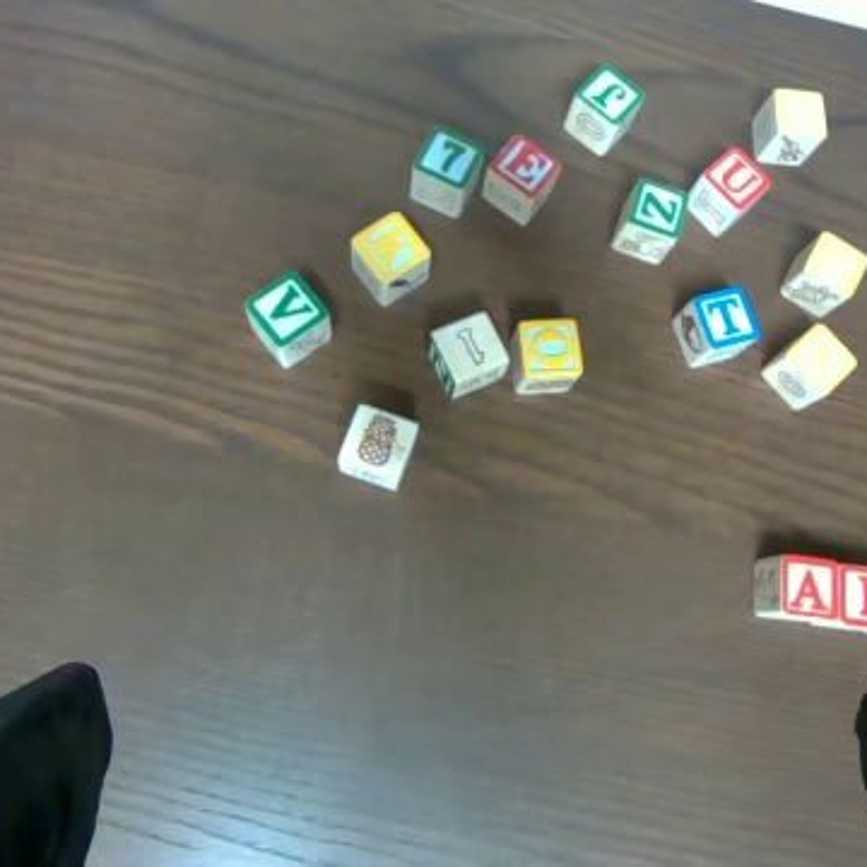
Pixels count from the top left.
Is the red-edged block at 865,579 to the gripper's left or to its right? right
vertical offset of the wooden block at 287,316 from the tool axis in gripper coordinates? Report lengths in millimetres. down 43 mm
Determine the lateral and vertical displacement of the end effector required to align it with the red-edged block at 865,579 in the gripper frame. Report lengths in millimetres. right 191 mm, then down 161 mm
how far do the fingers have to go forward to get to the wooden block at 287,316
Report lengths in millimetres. 292 mm
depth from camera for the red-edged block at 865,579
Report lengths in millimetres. 383 mm
